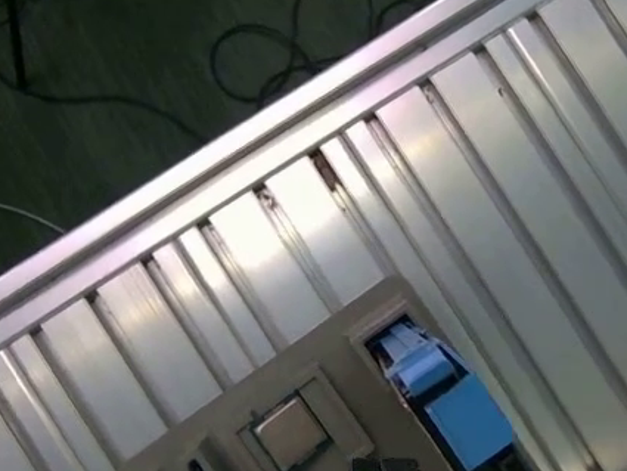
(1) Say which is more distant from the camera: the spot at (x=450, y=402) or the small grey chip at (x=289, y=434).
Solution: the small grey chip
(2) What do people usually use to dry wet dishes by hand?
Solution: A tea towel
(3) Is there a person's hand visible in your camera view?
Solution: No, there is no hand in view.
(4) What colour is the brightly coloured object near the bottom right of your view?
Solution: It is blue.
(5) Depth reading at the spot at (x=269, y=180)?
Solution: 36.0 centimeters
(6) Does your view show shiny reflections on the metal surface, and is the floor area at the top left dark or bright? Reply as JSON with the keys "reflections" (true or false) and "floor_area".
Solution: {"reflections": true, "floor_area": "dark"}
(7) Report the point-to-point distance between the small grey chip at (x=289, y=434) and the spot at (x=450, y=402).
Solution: 16.2 centimeters
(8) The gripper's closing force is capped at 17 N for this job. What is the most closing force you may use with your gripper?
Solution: You may use at most 17 N of closing force.
